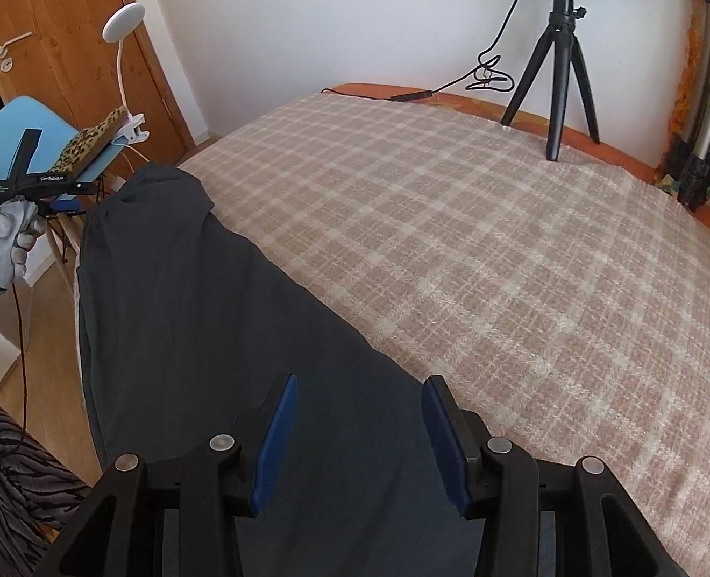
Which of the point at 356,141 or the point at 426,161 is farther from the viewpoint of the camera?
the point at 356,141

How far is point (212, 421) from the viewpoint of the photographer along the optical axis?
0.177m

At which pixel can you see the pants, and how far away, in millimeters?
[217, 324], 221 millimeters

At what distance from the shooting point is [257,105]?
994 millimetres

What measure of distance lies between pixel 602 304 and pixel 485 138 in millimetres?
248

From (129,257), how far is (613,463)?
46.5cm

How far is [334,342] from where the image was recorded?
0.613ft

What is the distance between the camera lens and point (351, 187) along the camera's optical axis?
0.319m

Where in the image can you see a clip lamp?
[123, 17]

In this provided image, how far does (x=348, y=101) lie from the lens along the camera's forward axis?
20.09 inches

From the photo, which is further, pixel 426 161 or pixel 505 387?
pixel 426 161

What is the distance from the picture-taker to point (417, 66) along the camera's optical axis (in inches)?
19.29

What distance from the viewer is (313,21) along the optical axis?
21.81 inches

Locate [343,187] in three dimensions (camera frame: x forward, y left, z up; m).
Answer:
(0.322, 0.012, 0.102)

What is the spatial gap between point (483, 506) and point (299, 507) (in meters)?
0.114

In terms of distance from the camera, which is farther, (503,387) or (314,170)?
(314,170)

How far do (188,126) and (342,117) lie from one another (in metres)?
1.452

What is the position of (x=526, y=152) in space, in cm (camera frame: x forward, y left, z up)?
(31.6, -19.4, 15.5)

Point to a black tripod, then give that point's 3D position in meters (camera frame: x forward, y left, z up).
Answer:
(562,71), at (0.249, -0.225, 0.237)

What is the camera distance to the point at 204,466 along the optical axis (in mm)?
65
